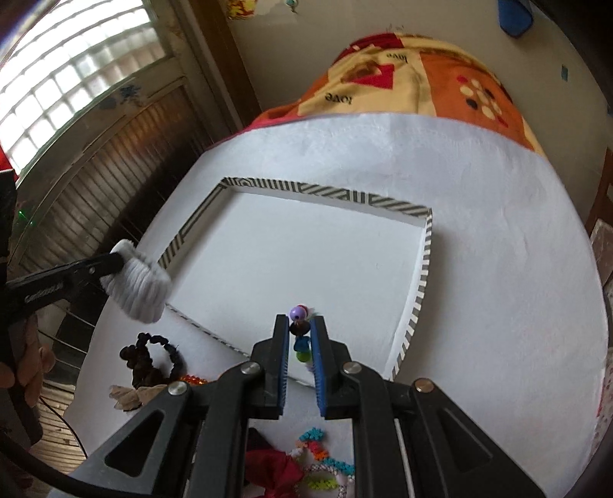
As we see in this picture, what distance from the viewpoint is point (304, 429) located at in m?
0.18

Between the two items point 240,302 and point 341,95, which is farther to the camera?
point 341,95

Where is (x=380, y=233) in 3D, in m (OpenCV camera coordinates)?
(0.106, -0.036, 0.283)

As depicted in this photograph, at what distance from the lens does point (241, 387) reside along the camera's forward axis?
2.65 inches

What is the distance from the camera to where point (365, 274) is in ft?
0.85

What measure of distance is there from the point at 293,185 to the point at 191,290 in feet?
0.68

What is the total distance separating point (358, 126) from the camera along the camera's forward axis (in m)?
0.34

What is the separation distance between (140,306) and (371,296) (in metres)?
0.23

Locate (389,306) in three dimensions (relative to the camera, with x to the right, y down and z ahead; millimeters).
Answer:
(99, 47, 232)

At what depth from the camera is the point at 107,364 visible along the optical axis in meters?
0.27

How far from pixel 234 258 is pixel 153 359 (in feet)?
0.61

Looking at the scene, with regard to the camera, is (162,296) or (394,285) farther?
(394,285)

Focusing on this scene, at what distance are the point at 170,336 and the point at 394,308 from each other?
28.0cm

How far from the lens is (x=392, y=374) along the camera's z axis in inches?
6.75

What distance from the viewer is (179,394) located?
0.06 metres

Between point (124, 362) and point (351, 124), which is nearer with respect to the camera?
point (124, 362)

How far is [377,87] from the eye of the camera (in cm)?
34.1
